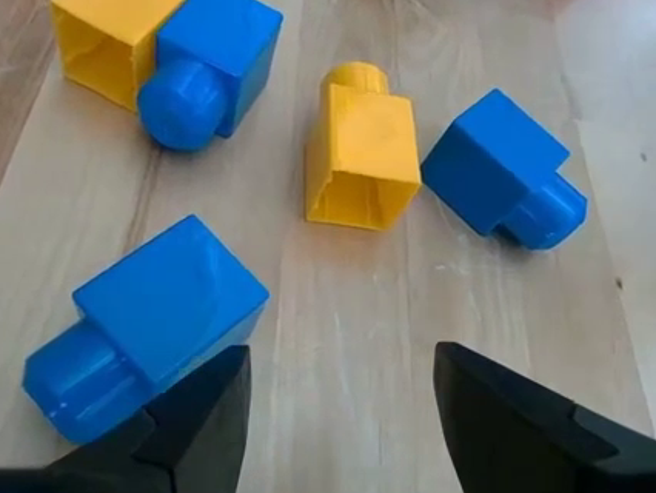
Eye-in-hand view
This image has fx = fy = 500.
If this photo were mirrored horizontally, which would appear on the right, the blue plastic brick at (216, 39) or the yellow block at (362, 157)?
The blue plastic brick.
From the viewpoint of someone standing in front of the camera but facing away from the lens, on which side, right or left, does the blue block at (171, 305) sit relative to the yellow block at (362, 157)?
Left.
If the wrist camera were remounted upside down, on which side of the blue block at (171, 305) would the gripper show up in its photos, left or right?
Left.
